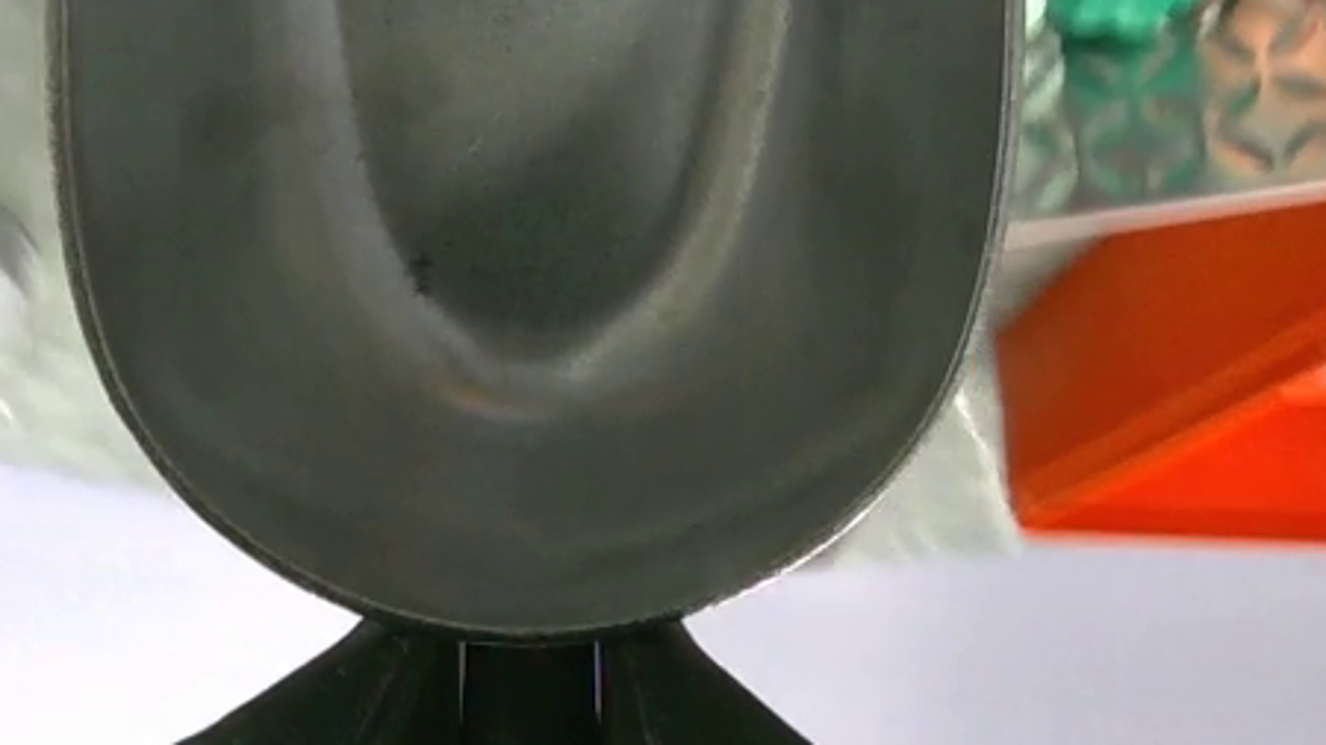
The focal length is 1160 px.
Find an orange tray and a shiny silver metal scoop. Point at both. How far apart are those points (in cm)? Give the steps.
Orange tray: pixel (1150, 372), depth ≈ 25.7 cm
Shiny silver metal scoop: pixel (534, 83), depth ≈ 13.1 cm
Gap in the image plane ≈ 13.5 cm
Depth gap = 25.7 − 13.1 = 12.6 cm
Total distance = √(gap in the image plane² + depth gap²) = √(13.5² + 12.6²) = 18.5 cm
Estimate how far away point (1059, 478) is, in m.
0.299
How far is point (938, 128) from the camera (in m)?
0.116
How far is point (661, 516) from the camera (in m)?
0.123
